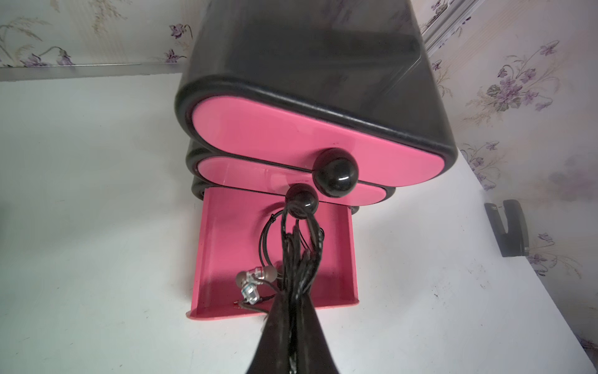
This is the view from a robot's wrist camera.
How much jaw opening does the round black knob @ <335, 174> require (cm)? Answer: 2.9 centimetres.
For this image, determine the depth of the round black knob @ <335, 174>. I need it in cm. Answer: 12.8 centimetres.
